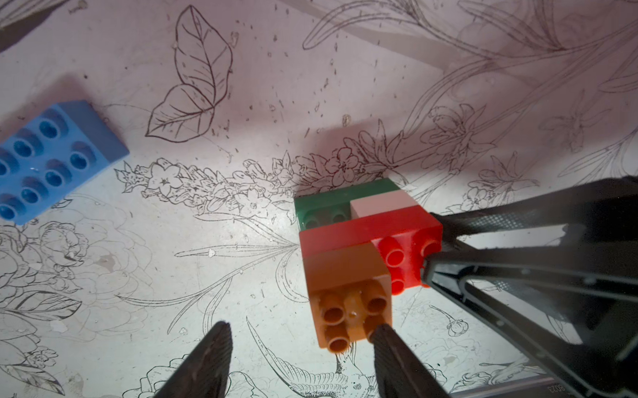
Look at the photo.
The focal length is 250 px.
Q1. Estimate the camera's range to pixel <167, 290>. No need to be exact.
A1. Pixel <167, 290> sits about 17 centimeters away.

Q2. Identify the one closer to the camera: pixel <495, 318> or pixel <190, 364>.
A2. Pixel <190, 364> is closest.

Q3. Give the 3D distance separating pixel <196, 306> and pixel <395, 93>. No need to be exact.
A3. About 19 centimeters.

